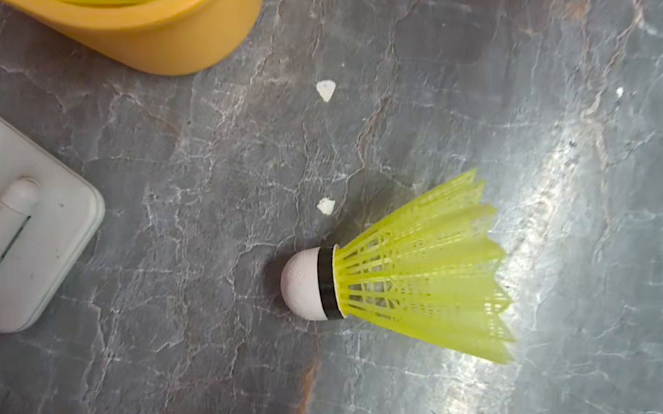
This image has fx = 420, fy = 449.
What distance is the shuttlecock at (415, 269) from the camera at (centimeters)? 14.4 cm
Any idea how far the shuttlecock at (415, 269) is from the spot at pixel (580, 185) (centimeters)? 9.7 cm
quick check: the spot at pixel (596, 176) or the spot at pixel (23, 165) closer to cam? The spot at pixel (23, 165)
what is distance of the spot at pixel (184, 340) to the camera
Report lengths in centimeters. 17.2 cm
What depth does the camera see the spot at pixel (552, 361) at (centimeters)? 18.3 cm
